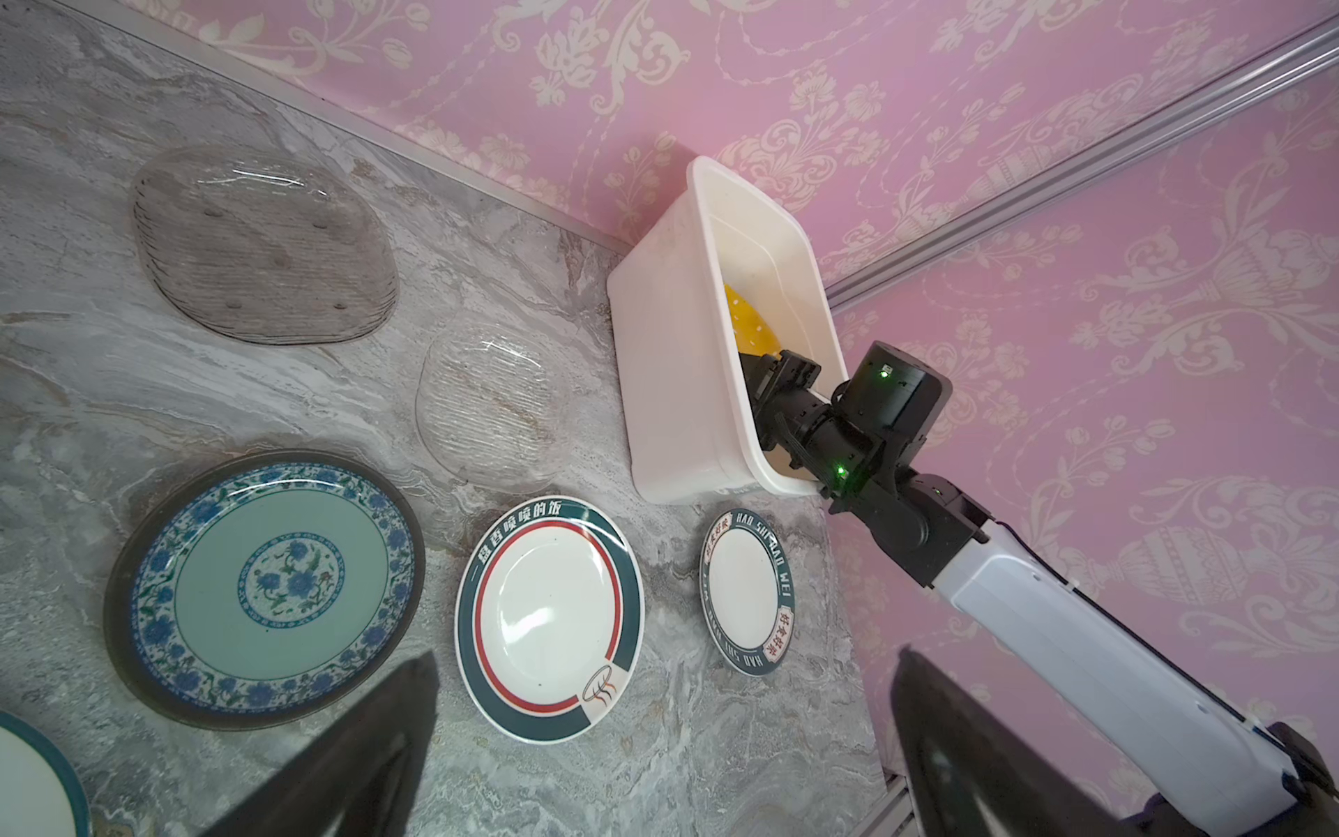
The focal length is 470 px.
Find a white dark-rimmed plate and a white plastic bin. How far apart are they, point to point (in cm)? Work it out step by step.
White dark-rimmed plate: pixel (746, 582), depth ≈ 59.4 cm
White plastic bin: pixel (727, 231), depth ≈ 59.4 cm
Gap across the image ≈ 41.6 cm
Depth gap = 59.4 - 59.4 = 0.0 cm
Distance = sqrt(gap across the image^2 + depth gap^2) = sqrt(41.6^2 + 0.0^2) = 41.6 cm
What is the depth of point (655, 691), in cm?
46.1
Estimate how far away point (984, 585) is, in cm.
33.0
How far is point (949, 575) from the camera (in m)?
0.341
